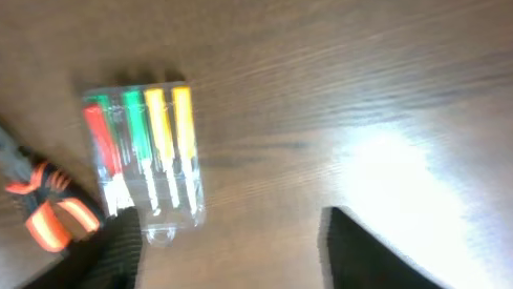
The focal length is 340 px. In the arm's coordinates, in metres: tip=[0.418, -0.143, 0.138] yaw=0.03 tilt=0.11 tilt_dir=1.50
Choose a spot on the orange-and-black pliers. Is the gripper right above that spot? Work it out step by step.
Orange-and-black pliers: pixel (41, 184)
Spot straight below the gripper: (227, 80)
Offset right in the image ≈ -0.138 m
Offset up in the image ≈ -0.078 m
Image right, in the arm's axes = (cos(yaw), sin(yaw)) = (cos(0.03), sin(0.03)) = (1.000, 0.030)
Image up, in the arm's axes = (-sin(yaw), cos(yaw)) = (-0.030, 1.000)
Move = offset right × image right + offset up × image up = -0.138 × (1.000, 0.030) + (-0.078) × (-0.030, 1.000) = (-0.136, -0.082) m
Target = tip + move = (0.418, -0.143) + (-0.136, -0.082) = (0.282, -0.225) m
Distance to move = √((-0.136)² + (-0.082)²) = 0.159 m
Lined up (within 0.02 m)? 0.159 ≥ 0.02, so no
